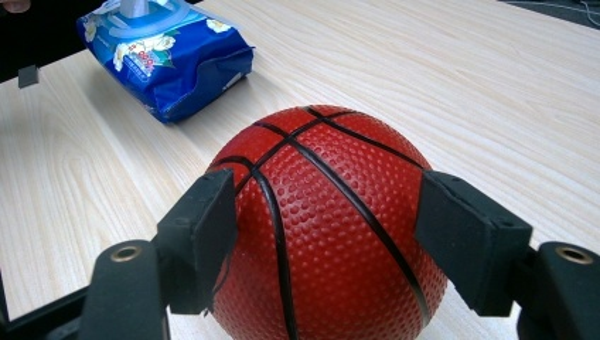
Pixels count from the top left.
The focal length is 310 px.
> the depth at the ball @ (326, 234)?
Roughly 3.5 inches from the viewpoint.
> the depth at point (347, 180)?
Roughly 3.7 inches from the viewpoint.
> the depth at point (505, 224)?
Roughly 2.5 inches from the viewpoint.
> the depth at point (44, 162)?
Roughly 11.5 inches from the viewpoint.
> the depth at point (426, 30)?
Roughly 15.0 inches from the viewpoint.
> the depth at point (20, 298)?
Roughly 8.3 inches from the viewpoint.
